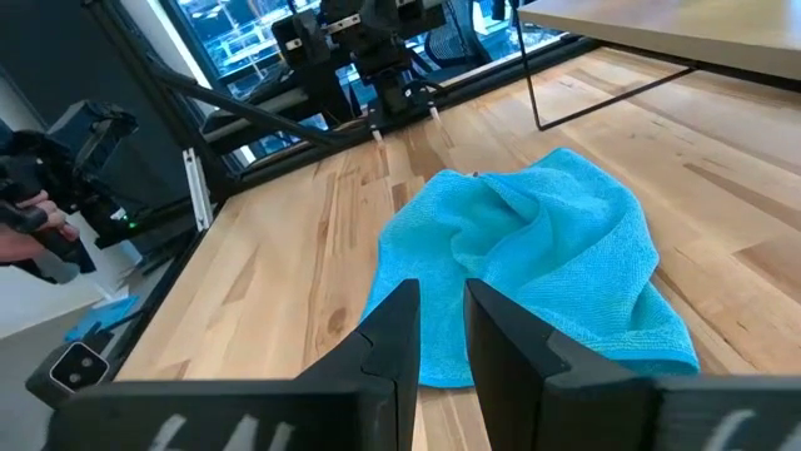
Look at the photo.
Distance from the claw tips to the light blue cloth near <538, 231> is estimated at 8.2 inches.
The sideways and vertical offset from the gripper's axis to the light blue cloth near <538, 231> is 3.4 inches right and 2.1 inches down.
